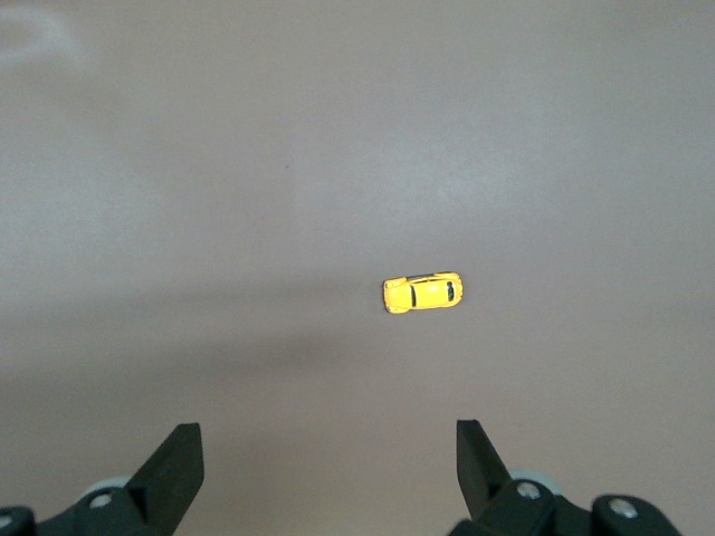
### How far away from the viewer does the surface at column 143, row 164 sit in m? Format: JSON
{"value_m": 0.601}

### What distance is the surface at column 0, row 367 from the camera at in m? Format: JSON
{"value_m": 0.636}

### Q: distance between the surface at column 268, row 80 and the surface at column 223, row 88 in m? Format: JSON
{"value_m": 0.062}

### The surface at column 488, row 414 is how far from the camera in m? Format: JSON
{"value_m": 0.624}

